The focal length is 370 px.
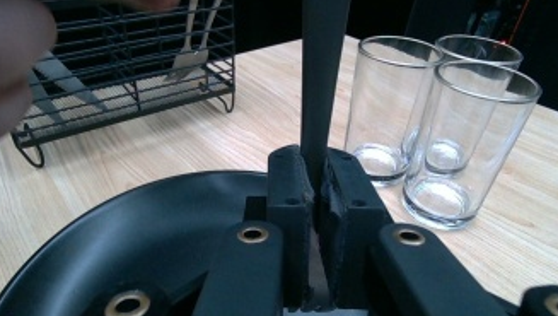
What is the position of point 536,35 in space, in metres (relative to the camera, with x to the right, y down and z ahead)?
(1.166, -0.556, 1.675)

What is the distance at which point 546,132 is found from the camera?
15.97 inches

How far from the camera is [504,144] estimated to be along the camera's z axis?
0.759 ft

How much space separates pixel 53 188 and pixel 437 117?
11.61 inches

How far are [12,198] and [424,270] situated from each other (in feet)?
1.058

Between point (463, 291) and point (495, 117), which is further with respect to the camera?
point (495, 117)

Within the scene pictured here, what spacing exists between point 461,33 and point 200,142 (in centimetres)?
135.8

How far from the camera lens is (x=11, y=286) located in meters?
0.184

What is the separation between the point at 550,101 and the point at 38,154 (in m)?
1.867

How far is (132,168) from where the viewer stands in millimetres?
322

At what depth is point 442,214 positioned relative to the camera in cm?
26.8

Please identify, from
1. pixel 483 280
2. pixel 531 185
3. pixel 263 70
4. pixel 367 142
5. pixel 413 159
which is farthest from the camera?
pixel 263 70

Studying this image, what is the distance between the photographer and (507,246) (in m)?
0.265

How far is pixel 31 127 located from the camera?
344mm

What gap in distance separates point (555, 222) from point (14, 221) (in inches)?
16.15

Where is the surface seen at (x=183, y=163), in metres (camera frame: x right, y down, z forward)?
(-0.085, 0.005, 0.331)

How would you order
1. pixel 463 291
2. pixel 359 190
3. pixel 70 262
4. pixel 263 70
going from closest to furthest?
pixel 463 291 → pixel 359 190 → pixel 70 262 → pixel 263 70

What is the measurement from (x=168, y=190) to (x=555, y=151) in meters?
0.380

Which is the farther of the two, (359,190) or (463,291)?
(359,190)

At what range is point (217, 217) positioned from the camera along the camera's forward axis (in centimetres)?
25.1

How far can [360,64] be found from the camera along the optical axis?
0.273 metres

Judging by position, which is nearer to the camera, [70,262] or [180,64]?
[70,262]

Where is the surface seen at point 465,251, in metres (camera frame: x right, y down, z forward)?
(0.132, 0.067, 0.261)
